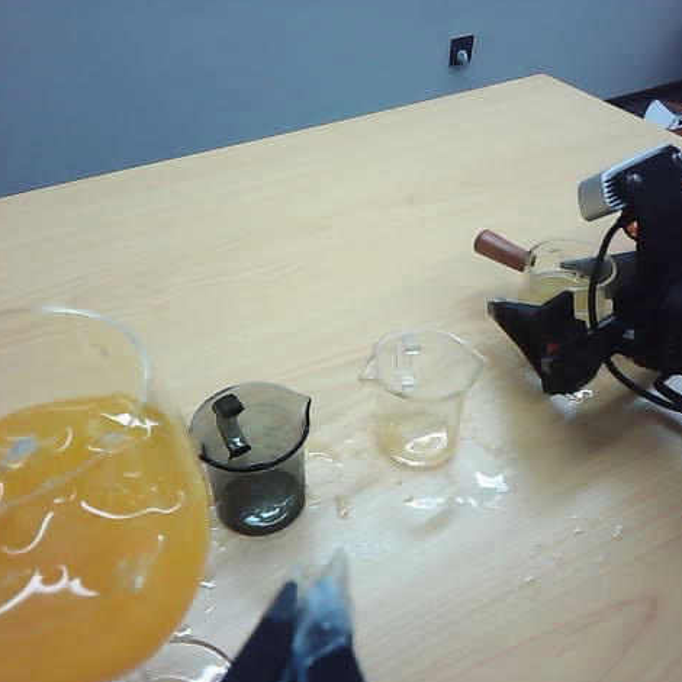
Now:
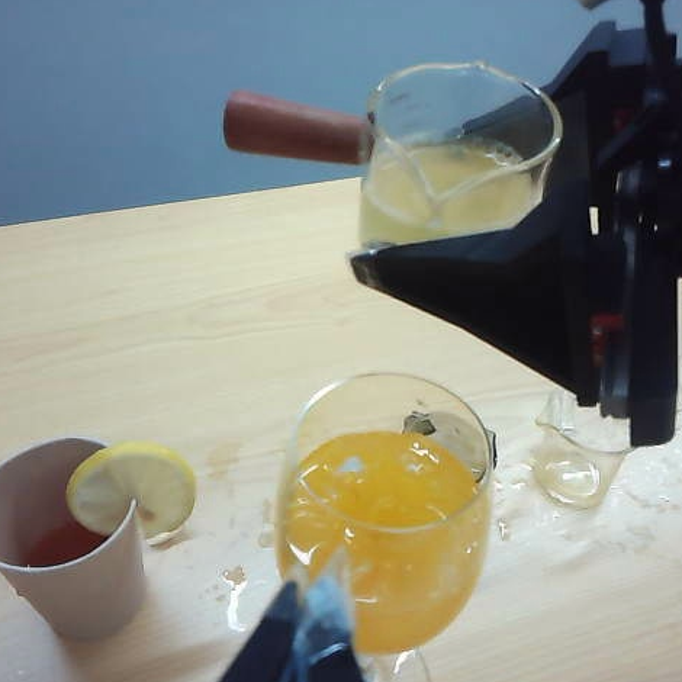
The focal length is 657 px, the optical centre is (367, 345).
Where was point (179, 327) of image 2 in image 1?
out of view
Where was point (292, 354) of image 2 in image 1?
[98, 352]
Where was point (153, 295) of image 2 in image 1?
out of view
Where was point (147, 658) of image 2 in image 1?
out of view
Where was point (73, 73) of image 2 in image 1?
out of view
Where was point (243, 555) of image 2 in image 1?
hidden
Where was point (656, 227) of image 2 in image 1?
moved
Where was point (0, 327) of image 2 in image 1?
out of view
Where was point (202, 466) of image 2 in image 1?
out of view
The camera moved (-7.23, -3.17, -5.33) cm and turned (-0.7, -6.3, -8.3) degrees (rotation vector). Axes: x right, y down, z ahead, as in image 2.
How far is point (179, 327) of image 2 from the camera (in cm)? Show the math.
Same point in image 1: out of view, so can't triangulate
Estimated depth ≈ 54.1 cm
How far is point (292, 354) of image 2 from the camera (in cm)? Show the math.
Same point in image 1: (98, 352)
Lens distortion: small
With the camera's turn undone = (98, 352) rotated by (0.7, 6.3, 8.3) degrees = (181, 312)
Shift in x = 181 − 292 = -111 px
Pixels from centre = 181 − 367 = -186 px
Depth = (focal length × move right − pixels from centre × move ahead) / shift = (657 × (-7.23) − (-186) × (-5.33)) / (-111) = (-4750.11 − 991.38) / (-111) = -5741.49 / (-111) = 51.7 cm
